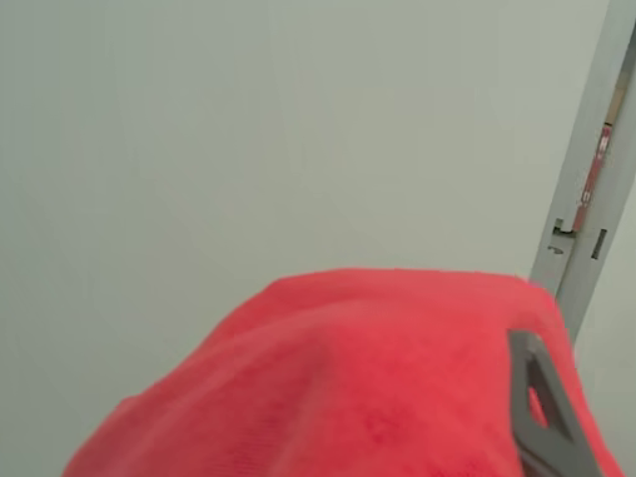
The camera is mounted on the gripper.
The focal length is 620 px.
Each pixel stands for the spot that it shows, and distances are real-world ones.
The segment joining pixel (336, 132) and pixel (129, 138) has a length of 184 millimetres.
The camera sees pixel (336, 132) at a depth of 609 millimetres.
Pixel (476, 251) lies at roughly 636 millimetres from the camera.
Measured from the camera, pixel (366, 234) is 636 millimetres away.
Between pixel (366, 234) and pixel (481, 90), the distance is 183 millimetres.
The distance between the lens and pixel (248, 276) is 653 millimetres.
